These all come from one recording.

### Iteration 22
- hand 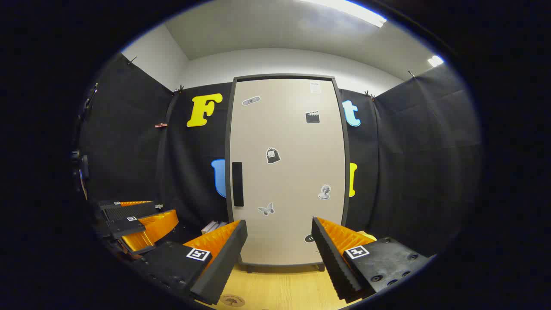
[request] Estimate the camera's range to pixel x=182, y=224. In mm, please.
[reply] 775

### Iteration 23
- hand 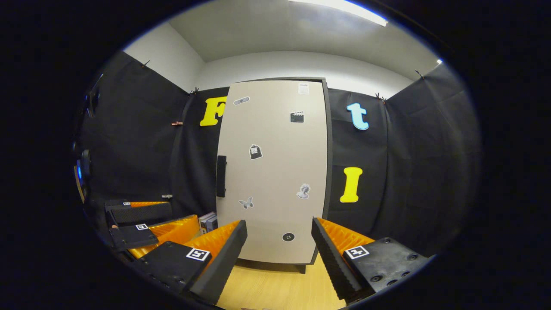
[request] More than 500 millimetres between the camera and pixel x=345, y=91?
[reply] yes
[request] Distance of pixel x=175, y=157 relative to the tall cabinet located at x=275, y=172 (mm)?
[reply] 950
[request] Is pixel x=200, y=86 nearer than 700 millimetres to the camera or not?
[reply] no
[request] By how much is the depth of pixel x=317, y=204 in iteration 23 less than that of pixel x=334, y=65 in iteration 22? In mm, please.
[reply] 754
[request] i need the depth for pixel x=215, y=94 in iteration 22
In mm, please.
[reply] 886
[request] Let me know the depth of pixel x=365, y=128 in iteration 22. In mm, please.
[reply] 913
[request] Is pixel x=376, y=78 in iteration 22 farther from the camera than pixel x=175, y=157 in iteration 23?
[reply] yes
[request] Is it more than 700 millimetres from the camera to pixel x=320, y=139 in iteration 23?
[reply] no
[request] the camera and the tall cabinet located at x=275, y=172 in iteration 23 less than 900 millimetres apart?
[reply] yes
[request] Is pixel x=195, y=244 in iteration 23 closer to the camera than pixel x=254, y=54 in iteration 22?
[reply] yes
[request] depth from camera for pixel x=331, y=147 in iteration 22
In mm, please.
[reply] 425
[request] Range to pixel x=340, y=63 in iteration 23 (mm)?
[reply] 1108
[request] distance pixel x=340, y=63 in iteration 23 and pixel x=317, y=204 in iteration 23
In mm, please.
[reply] 1701
